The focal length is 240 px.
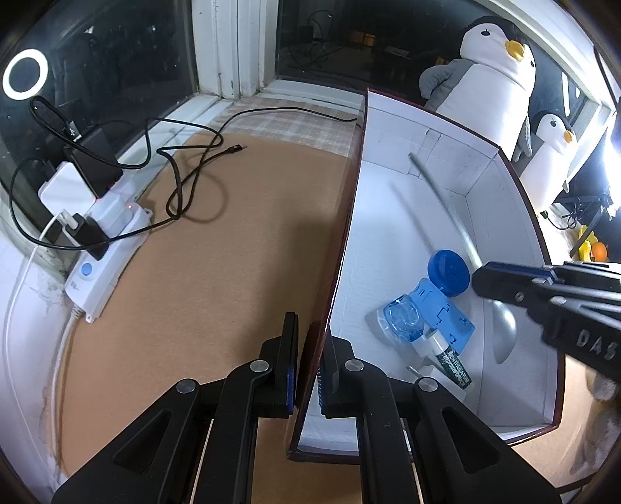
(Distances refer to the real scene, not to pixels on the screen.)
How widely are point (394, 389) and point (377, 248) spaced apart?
16.6 cm

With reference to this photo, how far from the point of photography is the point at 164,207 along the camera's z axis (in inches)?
8.91

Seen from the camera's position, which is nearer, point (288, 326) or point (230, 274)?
point (288, 326)

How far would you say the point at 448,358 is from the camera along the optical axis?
0.160m

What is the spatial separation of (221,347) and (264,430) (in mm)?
73

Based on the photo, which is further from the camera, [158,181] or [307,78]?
[307,78]

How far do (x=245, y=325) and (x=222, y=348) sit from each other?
1.03 inches

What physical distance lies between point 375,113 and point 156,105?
315mm

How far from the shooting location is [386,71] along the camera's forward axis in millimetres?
316

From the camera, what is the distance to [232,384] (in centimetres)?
6.7

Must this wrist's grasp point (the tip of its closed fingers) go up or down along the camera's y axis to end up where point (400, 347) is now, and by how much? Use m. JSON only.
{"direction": "down", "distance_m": 0.040}

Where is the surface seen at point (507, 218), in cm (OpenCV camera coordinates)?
(21.6, -4.2, 18.3)

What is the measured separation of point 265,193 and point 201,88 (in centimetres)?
29.1

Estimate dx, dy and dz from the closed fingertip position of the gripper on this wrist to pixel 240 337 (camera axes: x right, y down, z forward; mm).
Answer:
(-50, 27, 42)

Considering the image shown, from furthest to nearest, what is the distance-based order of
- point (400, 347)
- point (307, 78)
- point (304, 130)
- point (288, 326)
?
point (307, 78), point (304, 130), point (400, 347), point (288, 326)

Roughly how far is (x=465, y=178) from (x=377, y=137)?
13.6 cm

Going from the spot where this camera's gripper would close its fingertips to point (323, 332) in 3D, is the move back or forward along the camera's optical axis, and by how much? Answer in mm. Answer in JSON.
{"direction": "back", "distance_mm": 40}

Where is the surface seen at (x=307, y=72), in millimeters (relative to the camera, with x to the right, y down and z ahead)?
(4, -361, 359)

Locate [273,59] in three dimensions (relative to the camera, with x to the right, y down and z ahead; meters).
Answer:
(-0.061, -0.382, 0.335)

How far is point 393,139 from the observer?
24.9 centimetres

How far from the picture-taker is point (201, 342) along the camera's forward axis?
0.167m

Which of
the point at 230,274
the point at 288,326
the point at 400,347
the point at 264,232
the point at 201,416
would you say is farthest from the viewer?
the point at 264,232

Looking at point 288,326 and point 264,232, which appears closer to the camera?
point 288,326

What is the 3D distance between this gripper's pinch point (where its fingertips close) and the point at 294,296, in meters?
0.064

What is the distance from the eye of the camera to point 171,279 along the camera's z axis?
0.189m

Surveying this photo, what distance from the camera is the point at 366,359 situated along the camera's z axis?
0.558 ft

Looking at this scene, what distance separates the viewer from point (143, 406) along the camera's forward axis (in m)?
0.131
